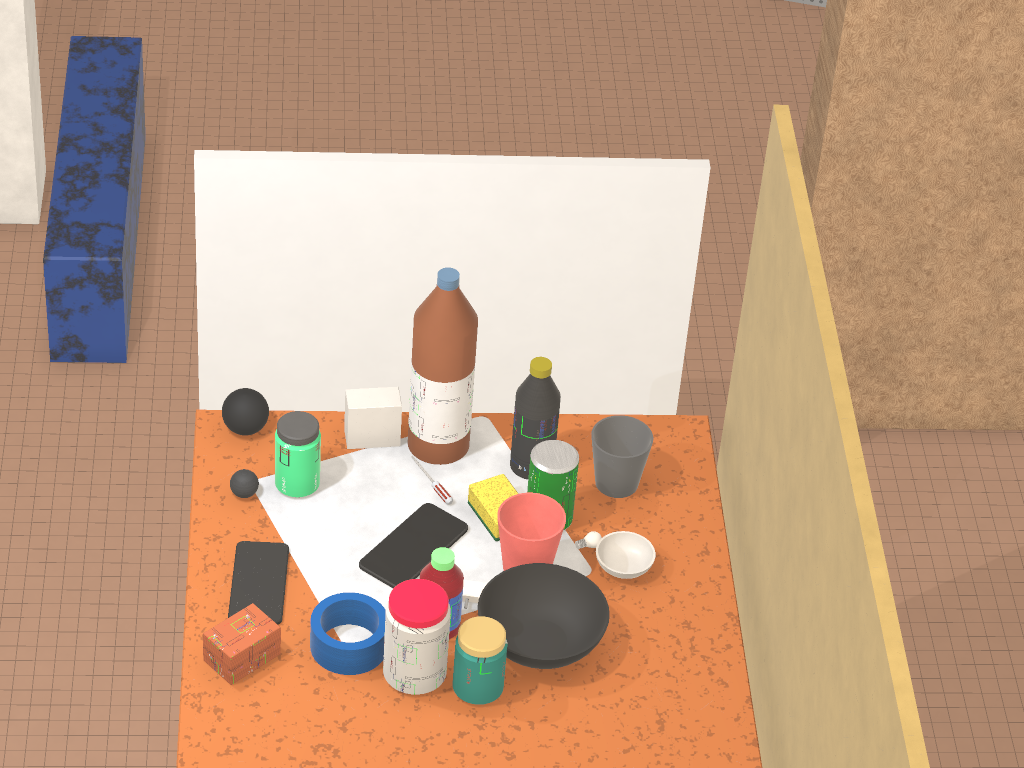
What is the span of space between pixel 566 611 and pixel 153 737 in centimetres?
94.1

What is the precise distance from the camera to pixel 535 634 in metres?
3.545

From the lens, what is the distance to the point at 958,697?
4.383 metres

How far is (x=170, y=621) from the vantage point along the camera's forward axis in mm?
4400

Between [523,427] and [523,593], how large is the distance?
0.846 ft

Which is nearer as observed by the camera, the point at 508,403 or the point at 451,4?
the point at 508,403

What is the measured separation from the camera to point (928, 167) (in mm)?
4456

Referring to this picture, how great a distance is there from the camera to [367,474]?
3.757 m

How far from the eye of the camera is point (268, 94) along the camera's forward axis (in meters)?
5.499

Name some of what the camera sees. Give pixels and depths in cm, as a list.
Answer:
- box (373, 417): 375.8 cm

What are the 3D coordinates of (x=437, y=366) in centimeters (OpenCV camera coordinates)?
(-10.1, -2.4, 365.8)

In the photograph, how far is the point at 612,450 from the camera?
12.386 feet

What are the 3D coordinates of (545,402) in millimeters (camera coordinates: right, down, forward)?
(46, 25, 3679)

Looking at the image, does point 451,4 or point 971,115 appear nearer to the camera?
point 971,115

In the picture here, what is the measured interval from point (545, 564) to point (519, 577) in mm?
39

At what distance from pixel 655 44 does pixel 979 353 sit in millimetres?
1293

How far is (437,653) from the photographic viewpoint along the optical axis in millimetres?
3415

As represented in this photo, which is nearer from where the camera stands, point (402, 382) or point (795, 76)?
point (402, 382)
